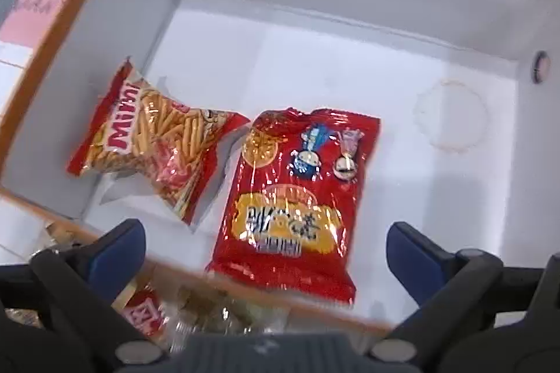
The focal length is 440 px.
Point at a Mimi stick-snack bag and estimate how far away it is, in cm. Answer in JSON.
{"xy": [158, 140], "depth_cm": 25.7}
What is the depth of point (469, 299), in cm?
7.0
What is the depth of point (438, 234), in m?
0.261
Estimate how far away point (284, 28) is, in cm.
33.2
